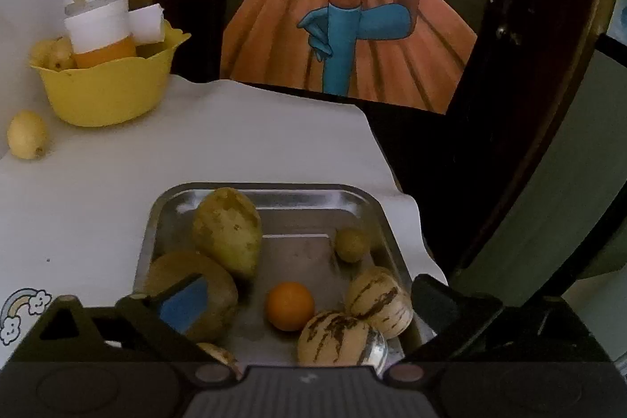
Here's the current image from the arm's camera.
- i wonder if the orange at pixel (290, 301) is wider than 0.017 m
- yes
